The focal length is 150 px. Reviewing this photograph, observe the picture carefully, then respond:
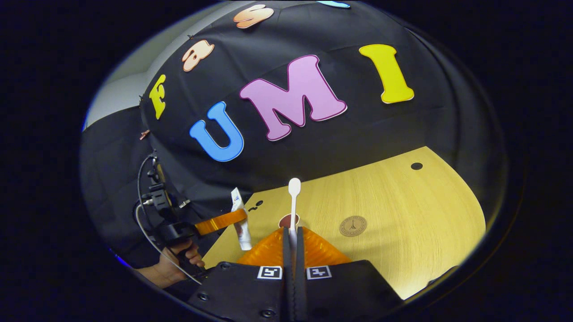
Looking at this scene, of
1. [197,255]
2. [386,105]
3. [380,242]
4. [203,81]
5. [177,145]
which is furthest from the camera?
[177,145]

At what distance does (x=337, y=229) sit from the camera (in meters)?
0.407

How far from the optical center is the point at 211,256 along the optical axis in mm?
524

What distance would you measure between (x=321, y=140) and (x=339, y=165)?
6.85 inches

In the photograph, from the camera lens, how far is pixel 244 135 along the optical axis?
64.9 cm

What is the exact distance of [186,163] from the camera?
81.2 centimetres

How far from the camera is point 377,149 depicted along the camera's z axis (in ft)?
1.866

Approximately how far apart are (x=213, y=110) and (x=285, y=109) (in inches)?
13.95

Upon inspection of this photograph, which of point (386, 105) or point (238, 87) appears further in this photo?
point (238, 87)

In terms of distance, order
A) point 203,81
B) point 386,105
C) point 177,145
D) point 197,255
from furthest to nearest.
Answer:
point 177,145 > point 203,81 > point 386,105 > point 197,255

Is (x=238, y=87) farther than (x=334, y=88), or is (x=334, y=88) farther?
(x=238, y=87)

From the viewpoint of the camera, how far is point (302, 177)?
757 millimetres

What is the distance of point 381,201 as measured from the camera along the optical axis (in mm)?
407

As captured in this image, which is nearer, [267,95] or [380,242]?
[380,242]

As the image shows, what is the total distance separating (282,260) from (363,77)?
2.065 ft

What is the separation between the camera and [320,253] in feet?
0.287

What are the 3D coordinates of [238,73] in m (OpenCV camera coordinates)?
(-0.205, -0.446, 0.465)

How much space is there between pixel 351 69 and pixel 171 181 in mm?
1314

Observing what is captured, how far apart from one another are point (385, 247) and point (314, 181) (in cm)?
53.4

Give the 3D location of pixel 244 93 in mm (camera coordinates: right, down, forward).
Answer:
(-179, -346, 520)

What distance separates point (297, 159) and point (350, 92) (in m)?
0.421

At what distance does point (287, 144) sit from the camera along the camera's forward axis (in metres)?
0.644

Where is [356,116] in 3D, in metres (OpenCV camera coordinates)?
(0.279, -0.227, 0.501)
